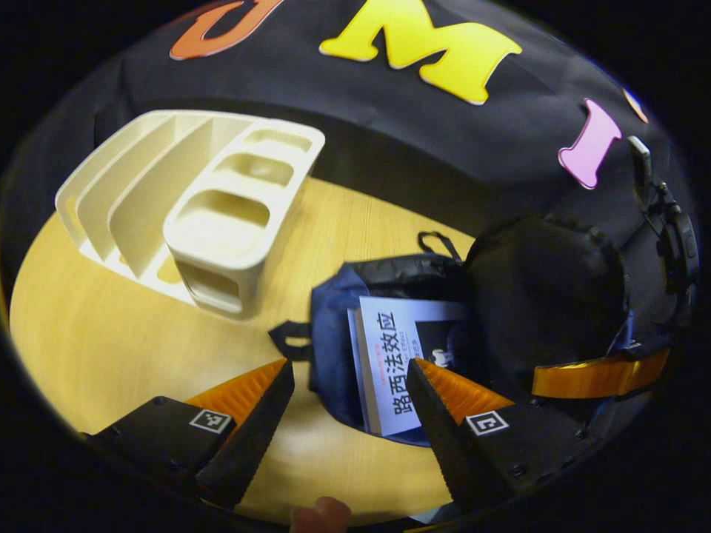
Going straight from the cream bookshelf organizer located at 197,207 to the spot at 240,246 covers 7.2 centimeters.
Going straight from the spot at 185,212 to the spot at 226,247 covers 6.6 centimeters.
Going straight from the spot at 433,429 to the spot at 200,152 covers 45.1 centimeters.
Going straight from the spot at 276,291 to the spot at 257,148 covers 22.7 centimeters.
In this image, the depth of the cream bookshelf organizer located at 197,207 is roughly 19.6 centimeters.
